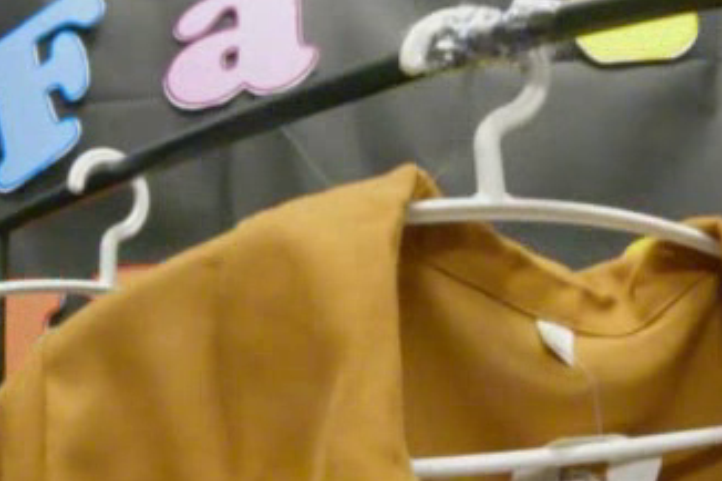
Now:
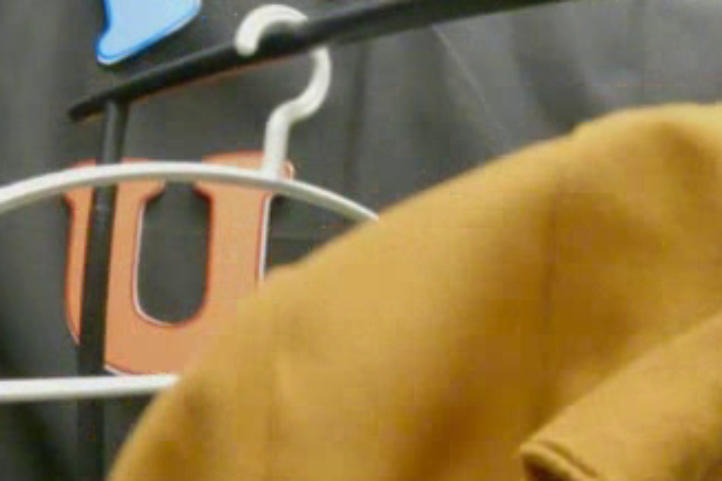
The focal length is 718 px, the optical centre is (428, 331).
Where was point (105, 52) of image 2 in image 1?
[1, 181]
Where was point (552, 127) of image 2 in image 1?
hidden
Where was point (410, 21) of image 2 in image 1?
[180, 153]
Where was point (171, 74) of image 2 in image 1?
[31, 206]
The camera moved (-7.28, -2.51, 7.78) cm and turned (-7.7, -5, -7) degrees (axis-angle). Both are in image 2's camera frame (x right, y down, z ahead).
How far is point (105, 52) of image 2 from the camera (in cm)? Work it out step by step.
Same point in image 1: (1, 181)
Lens distortion: too large to triangulate
Depth by eye ≈ 78.9 cm
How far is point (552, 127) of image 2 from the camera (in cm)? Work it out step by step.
Same point in image 1: hidden, so can't triangulate
Depth by eye ≈ 71.5 cm
